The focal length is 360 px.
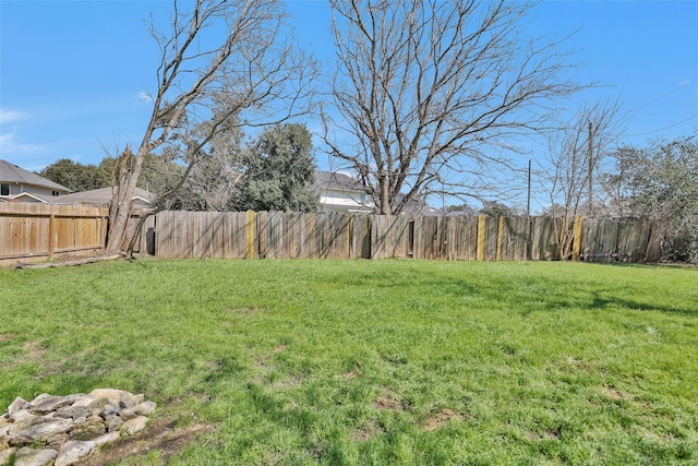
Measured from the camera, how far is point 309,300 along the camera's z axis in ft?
16.5

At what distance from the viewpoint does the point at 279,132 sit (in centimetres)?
1645

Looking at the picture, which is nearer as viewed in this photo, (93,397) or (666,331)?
(93,397)

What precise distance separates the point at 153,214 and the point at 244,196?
619cm

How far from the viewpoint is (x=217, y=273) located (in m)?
7.20

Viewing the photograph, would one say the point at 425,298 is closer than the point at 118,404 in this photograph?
No

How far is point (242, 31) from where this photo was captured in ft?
33.8

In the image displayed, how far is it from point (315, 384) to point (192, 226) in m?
8.74

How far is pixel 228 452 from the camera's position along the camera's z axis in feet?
6.04

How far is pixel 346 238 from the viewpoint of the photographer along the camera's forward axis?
34.7 feet

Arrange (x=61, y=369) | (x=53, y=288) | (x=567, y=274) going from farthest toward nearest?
(x=567, y=274)
(x=53, y=288)
(x=61, y=369)

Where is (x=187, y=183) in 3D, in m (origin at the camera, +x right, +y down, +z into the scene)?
(-7.05, -2.14, 15.69)

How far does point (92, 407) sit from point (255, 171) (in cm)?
1523

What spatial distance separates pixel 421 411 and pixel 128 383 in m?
2.09

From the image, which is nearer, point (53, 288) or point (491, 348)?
point (491, 348)

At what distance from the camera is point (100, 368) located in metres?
2.88

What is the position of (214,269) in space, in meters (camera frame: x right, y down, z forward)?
(-2.91, 0.78, 7.78)

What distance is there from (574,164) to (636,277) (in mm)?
5370

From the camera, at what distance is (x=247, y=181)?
649 inches

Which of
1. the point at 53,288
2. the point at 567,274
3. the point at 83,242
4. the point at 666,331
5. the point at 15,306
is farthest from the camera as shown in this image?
the point at 83,242

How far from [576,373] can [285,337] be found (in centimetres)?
251

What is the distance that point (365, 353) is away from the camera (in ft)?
10.4

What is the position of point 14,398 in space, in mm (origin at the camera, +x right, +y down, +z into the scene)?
(-2215, 1099, 2389)
